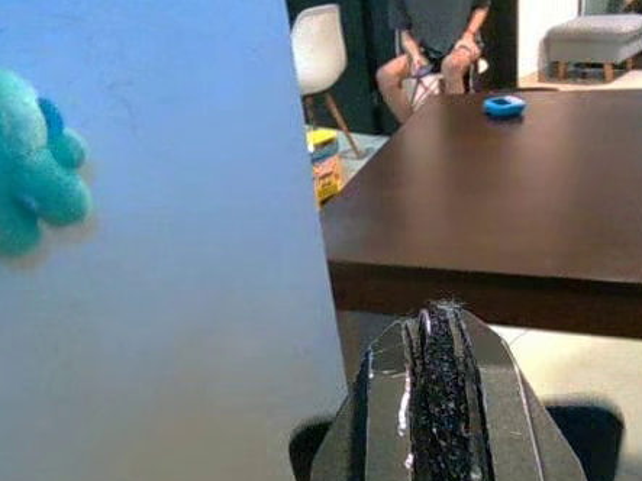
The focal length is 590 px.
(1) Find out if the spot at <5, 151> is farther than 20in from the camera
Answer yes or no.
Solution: no
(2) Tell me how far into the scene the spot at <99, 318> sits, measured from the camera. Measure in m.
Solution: approx. 0.383m
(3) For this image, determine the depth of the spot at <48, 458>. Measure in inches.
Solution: approx. 15.1in
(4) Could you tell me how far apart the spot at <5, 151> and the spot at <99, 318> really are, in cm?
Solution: approx. 12.7cm
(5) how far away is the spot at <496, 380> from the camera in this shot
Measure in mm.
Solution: approx. 80mm
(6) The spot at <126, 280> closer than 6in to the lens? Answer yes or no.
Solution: no
